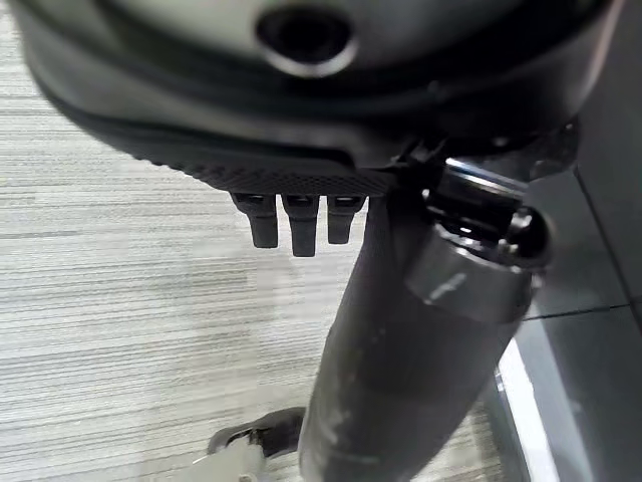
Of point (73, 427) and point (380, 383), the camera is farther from point (73, 427).
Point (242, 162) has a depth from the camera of 0.070 metres.
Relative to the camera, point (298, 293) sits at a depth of 0.617 metres.
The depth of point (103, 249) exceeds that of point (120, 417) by 0.074 metres.
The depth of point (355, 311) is 0.090 metres.
